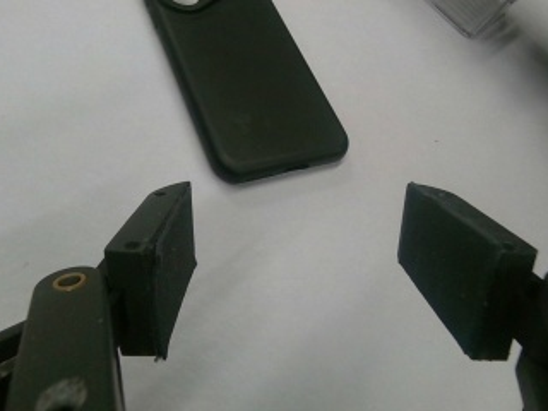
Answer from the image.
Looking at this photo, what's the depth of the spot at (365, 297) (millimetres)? 173 mm.
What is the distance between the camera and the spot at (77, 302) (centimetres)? 6.2 cm.
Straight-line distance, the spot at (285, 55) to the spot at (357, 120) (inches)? 2.2 in.
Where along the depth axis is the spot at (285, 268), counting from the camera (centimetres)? 16.5 cm.
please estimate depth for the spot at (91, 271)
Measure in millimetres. 71 mm.
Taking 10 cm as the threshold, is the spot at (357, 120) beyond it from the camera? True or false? True.
